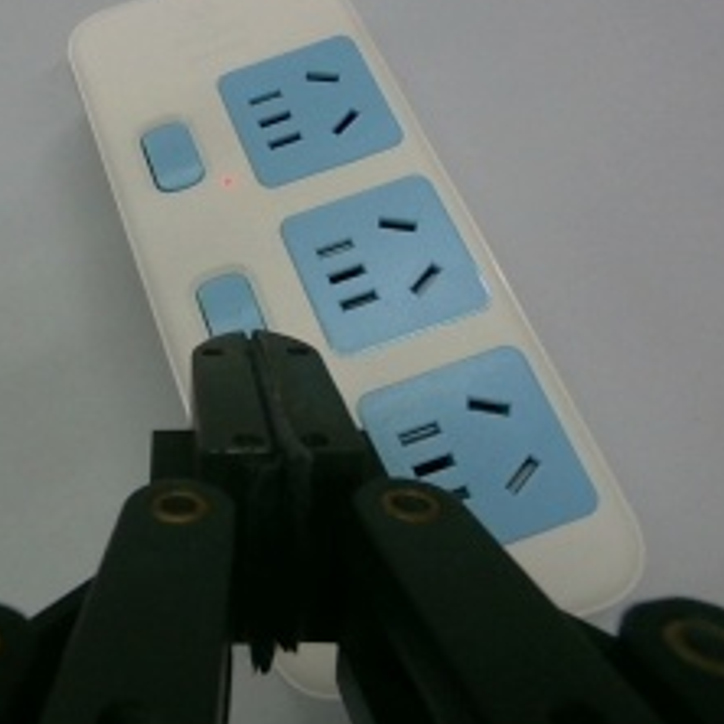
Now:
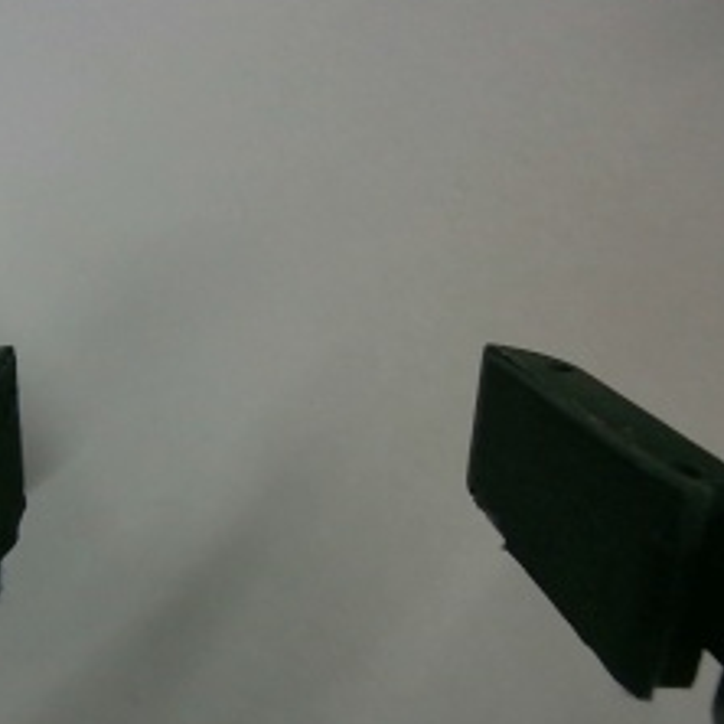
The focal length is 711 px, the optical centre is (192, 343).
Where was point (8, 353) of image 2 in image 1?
on the gripper
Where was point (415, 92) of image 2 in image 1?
out of view
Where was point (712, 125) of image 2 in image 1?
out of view
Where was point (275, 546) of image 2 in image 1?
out of view
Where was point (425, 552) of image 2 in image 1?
out of view
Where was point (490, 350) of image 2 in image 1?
on the gripper
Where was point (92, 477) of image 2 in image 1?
hidden
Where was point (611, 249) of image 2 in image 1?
out of view
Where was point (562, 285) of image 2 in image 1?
out of view
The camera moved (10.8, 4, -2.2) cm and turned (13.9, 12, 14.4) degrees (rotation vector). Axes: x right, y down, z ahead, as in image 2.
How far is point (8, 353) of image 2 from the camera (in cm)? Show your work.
In image 1: it moves with the camera, so can't triangulate
Estimated depth ~ 9.6 cm
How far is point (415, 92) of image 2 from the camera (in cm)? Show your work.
In image 1: out of view, so can't triangulate
Estimated depth ~ 25.4 cm
